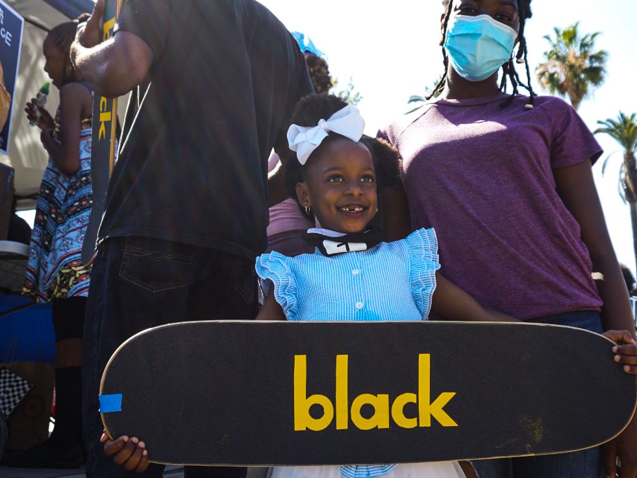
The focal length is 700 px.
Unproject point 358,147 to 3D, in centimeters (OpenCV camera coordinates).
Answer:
(12, -27, 204)

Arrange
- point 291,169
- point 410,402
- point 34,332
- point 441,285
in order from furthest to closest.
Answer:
point 34,332
point 291,169
point 441,285
point 410,402

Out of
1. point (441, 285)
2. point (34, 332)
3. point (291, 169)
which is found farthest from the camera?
point (34, 332)

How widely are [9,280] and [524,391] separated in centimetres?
329

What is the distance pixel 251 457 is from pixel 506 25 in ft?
4.59

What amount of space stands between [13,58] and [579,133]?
13.6ft

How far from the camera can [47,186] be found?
11.3 feet

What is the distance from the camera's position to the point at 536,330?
63.4 inches

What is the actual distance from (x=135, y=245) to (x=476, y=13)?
45.9 inches

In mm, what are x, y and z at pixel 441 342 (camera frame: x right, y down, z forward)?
(284, 238, 1602)

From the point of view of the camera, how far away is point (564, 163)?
1831 mm

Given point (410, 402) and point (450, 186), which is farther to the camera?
point (450, 186)

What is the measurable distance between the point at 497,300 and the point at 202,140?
0.89m

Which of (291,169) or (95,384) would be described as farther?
(291,169)

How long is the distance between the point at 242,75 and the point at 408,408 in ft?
3.53

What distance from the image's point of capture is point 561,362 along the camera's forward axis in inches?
63.2

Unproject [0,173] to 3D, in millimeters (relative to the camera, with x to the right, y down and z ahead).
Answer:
(-1694, -349, 3880)

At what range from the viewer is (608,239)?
182 cm

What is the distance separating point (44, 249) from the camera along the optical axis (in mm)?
3357

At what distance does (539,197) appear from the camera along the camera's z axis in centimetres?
177

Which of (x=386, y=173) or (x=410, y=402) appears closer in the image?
(x=410, y=402)

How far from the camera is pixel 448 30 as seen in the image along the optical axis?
2.11 meters

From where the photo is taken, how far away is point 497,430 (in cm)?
158
